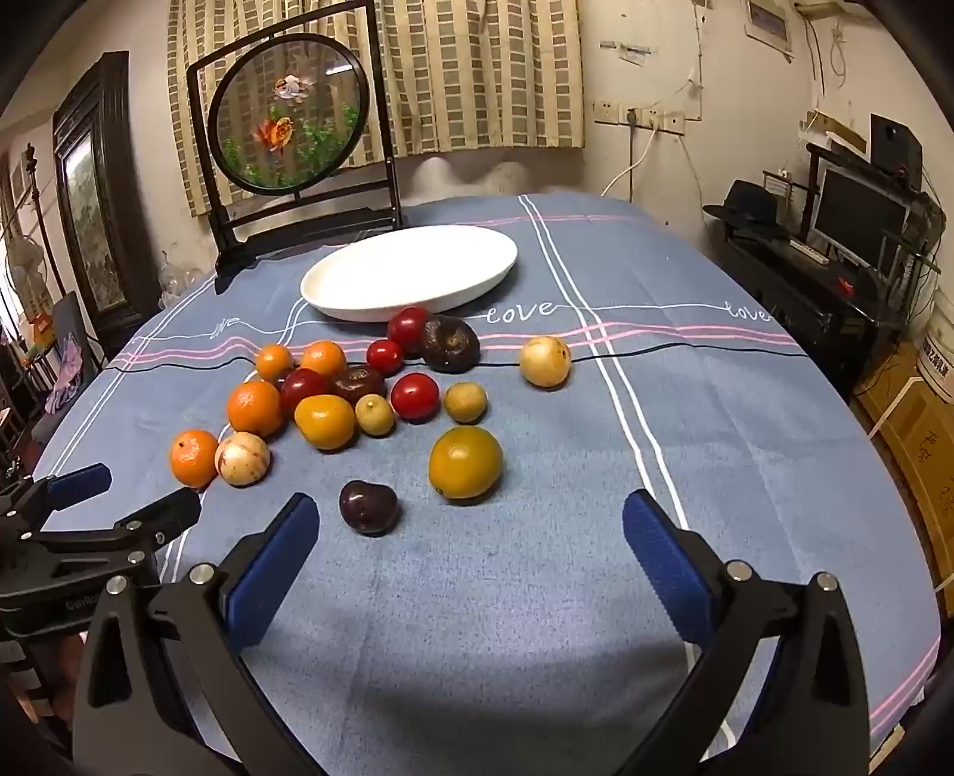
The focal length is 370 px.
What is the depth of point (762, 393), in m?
0.220
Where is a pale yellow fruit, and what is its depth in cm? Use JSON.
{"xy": [243, 456], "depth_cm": 20.7}
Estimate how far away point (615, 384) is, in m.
0.254
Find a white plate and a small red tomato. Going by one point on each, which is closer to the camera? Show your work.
White plate: pixel (435, 268), depth ≈ 44.0 cm
Small red tomato: pixel (415, 394), depth ≈ 24.2 cm
Depths: 24.2 < 44.0
Closer: small red tomato
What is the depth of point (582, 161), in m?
1.015
